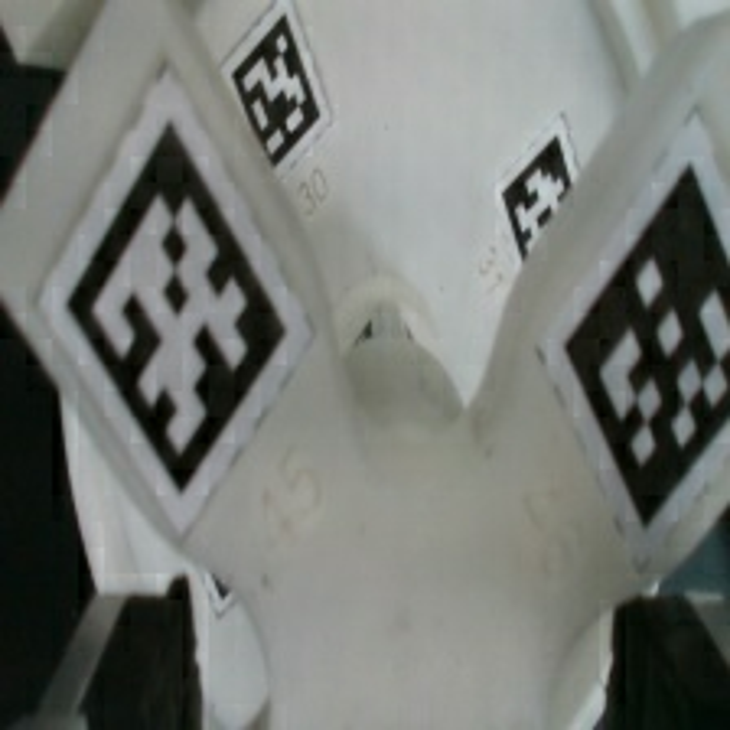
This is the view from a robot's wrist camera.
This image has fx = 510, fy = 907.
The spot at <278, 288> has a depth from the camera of 6.4 cm.
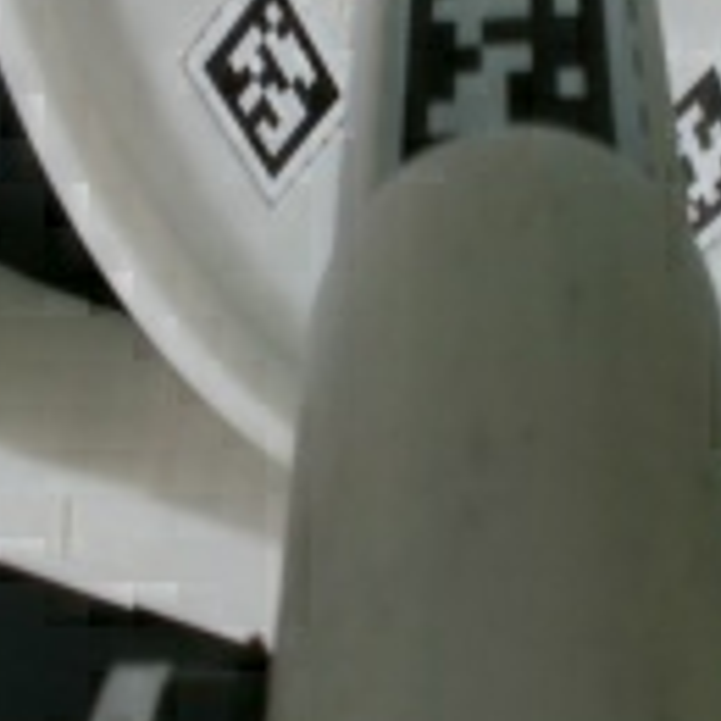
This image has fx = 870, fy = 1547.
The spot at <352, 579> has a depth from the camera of 7.2 cm.
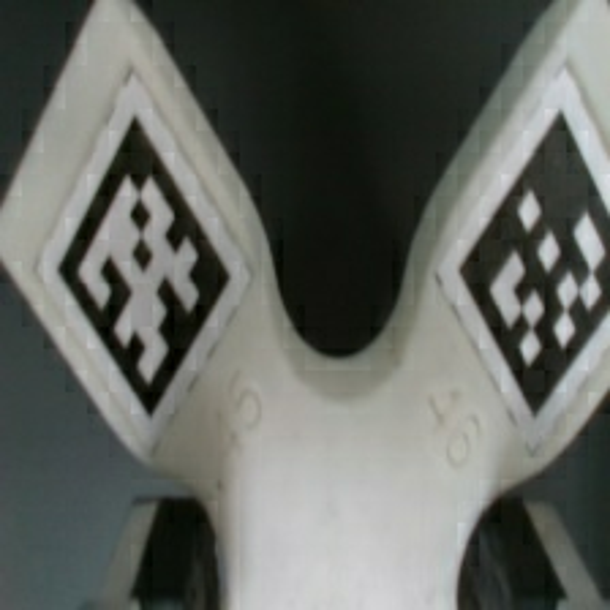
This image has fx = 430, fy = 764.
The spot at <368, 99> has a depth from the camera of 11.4 cm.
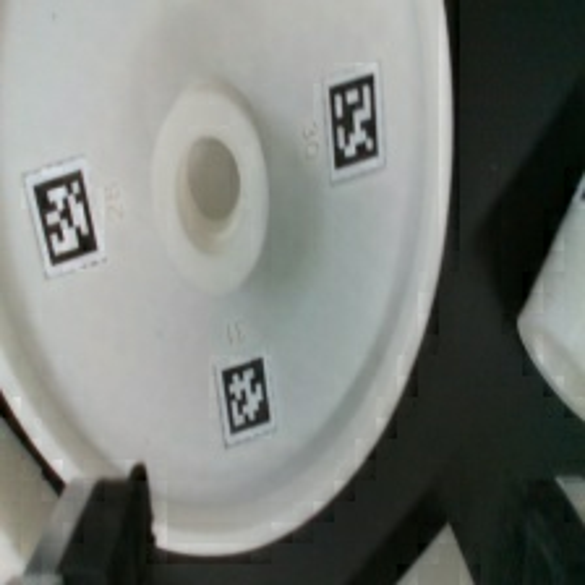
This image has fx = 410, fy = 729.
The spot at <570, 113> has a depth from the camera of 20.0 cm.
